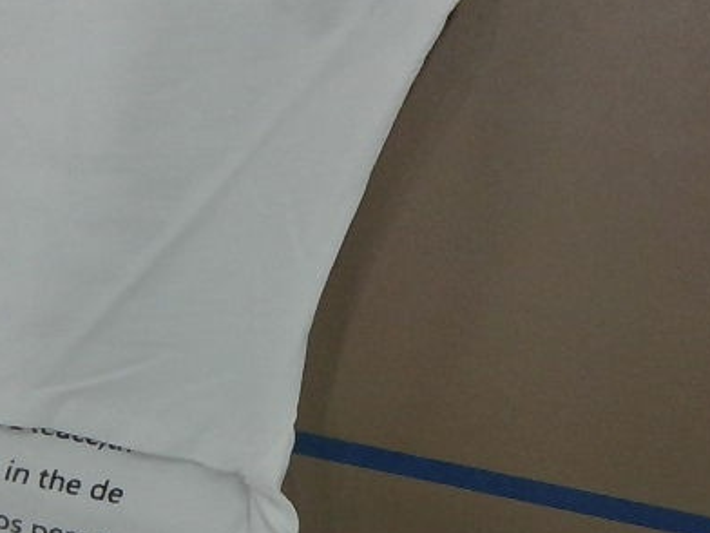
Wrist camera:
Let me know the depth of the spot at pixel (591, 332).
about 35.4 centimeters
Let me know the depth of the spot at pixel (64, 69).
about 38.3 centimeters
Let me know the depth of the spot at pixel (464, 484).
about 35.4 centimeters
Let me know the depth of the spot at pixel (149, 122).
about 37.8 centimeters
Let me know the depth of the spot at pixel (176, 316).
about 36.8 centimeters
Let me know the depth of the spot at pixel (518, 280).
about 35.9 centimeters
